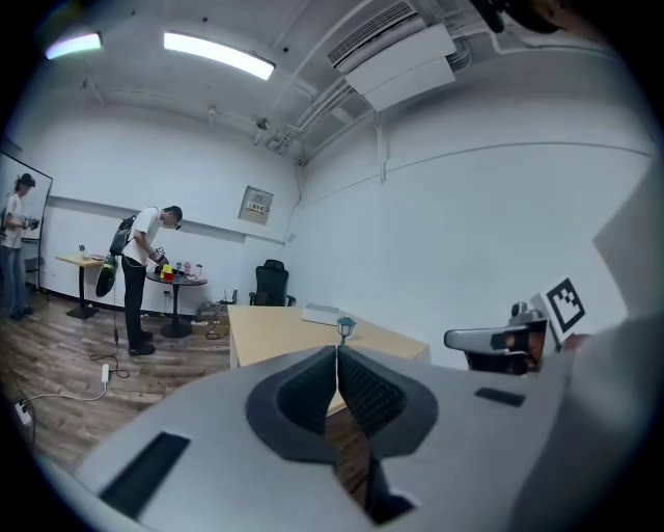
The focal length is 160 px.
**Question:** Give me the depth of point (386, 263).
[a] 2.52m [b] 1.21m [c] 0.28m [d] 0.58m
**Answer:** b

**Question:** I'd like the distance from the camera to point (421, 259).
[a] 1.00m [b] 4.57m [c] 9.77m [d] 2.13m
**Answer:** a

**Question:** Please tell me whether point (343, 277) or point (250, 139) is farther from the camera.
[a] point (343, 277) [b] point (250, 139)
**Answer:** b

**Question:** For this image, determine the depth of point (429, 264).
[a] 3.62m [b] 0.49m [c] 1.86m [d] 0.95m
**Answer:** d

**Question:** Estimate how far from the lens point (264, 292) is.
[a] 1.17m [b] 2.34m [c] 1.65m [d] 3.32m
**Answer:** b

